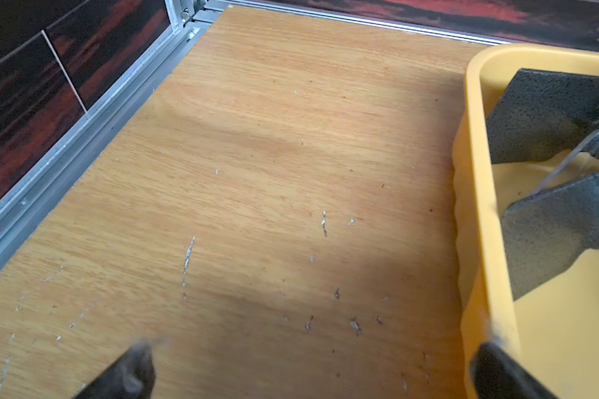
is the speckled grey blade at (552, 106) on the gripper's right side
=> Yes.
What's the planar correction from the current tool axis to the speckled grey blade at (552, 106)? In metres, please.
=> right 0.16 and up 0.03
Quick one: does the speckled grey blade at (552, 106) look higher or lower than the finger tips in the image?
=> Higher.
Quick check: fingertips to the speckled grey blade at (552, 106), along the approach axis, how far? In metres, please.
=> 0.14
